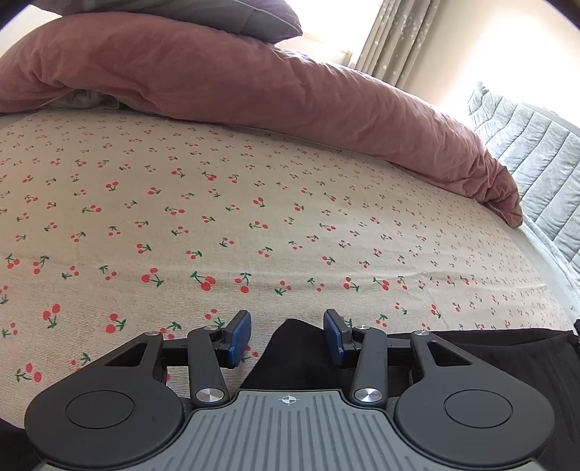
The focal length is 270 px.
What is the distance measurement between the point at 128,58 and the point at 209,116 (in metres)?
0.177

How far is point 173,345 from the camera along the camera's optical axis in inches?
3.47

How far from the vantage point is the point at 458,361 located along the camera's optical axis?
0.233ft

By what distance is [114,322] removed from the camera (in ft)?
0.419

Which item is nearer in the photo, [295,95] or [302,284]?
[302,284]

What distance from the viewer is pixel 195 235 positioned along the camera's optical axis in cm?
20.7

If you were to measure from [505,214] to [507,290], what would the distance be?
61.6 centimetres

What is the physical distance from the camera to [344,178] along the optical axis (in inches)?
15.93

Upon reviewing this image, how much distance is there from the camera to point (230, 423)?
5.0cm

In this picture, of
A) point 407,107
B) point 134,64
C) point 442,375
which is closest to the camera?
point 442,375

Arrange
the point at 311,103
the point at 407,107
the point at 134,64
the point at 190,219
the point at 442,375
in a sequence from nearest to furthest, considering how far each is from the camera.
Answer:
1. the point at 442,375
2. the point at 190,219
3. the point at 134,64
4. the point at 311,103
5. the point at 407,107

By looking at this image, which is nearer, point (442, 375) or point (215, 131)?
point (442, 375)

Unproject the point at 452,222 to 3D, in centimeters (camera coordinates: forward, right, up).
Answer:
(46.9, 31.9, 5.4)

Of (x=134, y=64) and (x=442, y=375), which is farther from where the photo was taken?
(x=134, y=64)

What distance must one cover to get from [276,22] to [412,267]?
1.588 feet

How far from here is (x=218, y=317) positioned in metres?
0.160

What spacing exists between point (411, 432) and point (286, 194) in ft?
0.927

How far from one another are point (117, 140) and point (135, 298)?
0.250 metres

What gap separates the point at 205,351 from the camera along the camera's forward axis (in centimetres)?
8.2

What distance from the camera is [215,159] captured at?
1.021 ft

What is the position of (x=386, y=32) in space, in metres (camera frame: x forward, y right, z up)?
(1.634, 0.808, 1.859)

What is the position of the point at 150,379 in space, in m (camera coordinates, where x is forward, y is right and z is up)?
(0.061, -0.039, -0.036)

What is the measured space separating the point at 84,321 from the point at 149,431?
116mm
